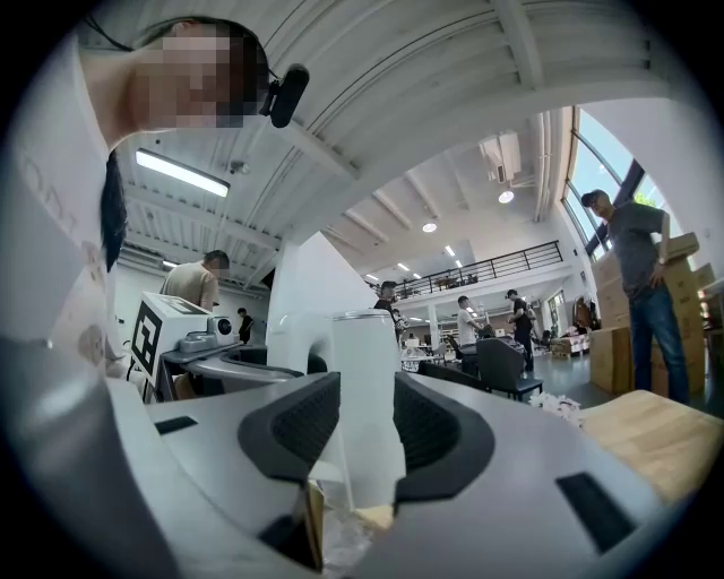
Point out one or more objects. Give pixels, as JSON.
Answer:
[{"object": "kettle", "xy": [365, 373]}]

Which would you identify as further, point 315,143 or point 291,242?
point 291,242

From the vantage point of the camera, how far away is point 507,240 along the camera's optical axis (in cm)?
495.5

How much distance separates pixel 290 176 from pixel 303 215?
24.37 inches

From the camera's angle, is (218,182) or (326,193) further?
(326,193)

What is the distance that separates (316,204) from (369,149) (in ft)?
3.16

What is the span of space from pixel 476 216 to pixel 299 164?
22.259 feet

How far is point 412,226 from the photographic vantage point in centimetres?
735.5

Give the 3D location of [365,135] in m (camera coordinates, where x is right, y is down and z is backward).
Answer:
(0.007, -1.423, -1.266)

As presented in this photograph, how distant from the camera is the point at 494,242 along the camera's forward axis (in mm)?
5294

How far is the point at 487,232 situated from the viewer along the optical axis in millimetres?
5509

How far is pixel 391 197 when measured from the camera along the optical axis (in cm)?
577.6

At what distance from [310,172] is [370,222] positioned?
563.8 cm

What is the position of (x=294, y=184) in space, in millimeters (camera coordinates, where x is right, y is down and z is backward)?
(-843, -1245, -1778)

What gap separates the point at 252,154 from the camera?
1.31 metres

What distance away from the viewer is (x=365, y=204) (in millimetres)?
6036

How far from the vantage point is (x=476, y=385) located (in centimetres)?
95.0

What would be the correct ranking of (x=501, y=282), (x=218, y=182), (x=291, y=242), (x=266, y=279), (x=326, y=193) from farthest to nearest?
(x=501, y=282), (x=266, y=279), (x=291, y=242), (x=326, y=193), (x=218, y=182)
